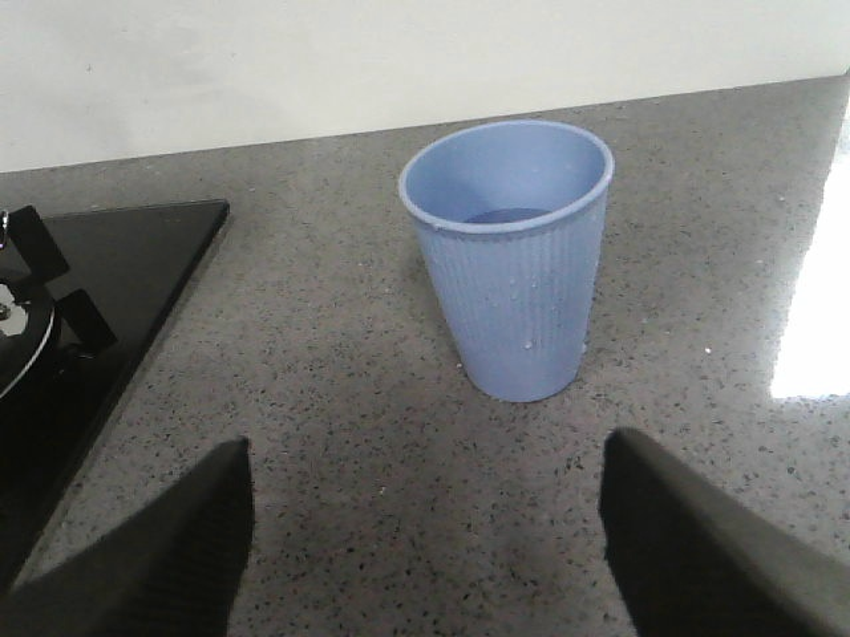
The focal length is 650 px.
1. Checking: how far is the cup at (502, 198) from my camera right now?
roughly 301 mm
2. Planning a pinch grasp on the cup at (502, 198): how wide is it?
roughly 70 mm
3. Along its longest axis, how long is the cup at (502, 198)?
roughly 119 mm
